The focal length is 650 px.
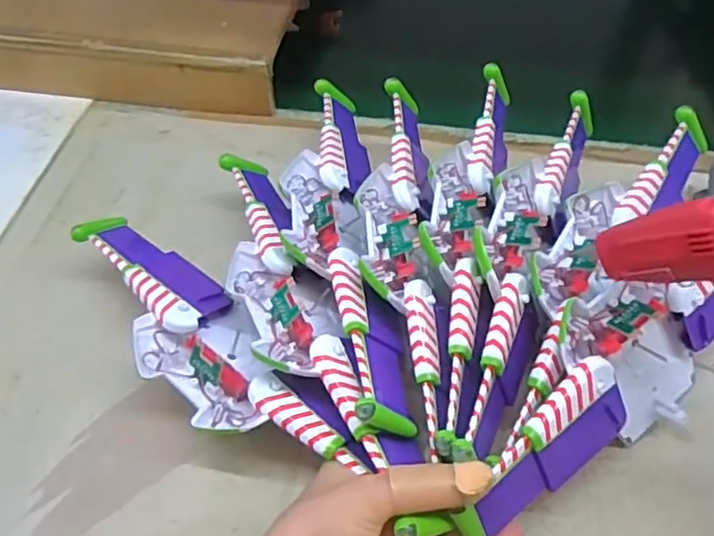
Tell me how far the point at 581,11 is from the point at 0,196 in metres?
0.75

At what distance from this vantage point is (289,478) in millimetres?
400

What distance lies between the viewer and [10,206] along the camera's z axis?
54.4cm

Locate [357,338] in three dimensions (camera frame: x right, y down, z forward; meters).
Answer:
(0.000, 0.040, 0.381)

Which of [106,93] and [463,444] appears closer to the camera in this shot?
[463,444]

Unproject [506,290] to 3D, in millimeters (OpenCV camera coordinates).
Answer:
(89, 13, 386)

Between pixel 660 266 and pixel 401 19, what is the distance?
2.170ft

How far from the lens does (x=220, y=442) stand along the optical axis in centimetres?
41.6

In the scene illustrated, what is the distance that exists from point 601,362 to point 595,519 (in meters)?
0.09

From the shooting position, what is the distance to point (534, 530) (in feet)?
1.26

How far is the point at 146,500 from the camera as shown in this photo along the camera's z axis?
1.309 feet

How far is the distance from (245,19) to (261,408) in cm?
38.2

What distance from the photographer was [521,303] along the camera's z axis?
391mm

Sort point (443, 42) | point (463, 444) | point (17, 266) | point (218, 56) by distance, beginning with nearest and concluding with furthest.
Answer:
point (463, 444) < point (17, 266) < point (218, 56) < point (443, 42)

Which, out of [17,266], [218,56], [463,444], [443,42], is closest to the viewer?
[463,444]

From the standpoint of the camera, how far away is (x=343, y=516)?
32.1 cm

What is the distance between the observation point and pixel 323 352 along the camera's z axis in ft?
1.25

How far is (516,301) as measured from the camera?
1.268 feet

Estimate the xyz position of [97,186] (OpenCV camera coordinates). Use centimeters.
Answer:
(-22.1, -7.0, 55.3)

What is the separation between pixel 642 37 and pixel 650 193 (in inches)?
22.46

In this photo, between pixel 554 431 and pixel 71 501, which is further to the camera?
pixel 71 501

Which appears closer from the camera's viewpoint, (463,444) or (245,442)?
(463,444)

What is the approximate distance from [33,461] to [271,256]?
19.2cm
